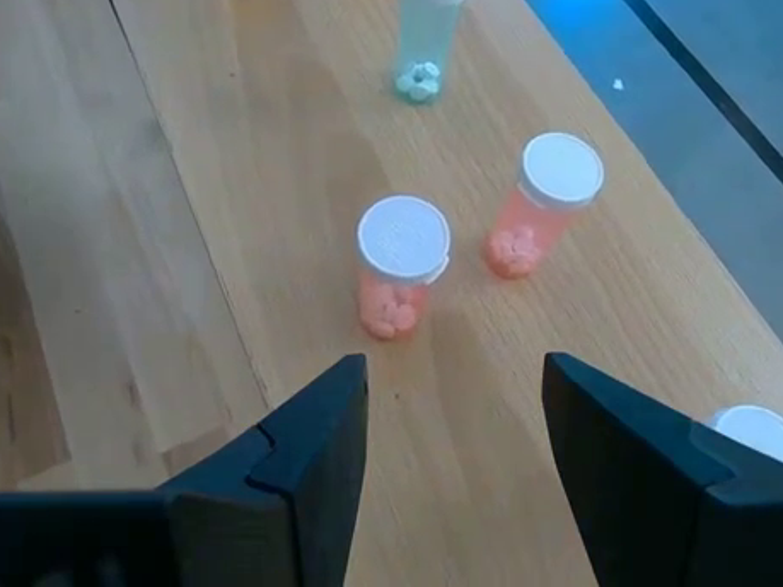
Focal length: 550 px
Input: Determine whether the gripper, moving straight ahead, would come within 3.8 cm of the white cap @ (403, 234). Is it so? Return a boolean.
Output: True
Input: Should the gripper move right or left so that it ends up closer to the bottle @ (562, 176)?
Output: Right.
Input: Does moving the gripper forward 10 cm result in the fingertips stopping short of the bottle? Return a boolean.
Output: False
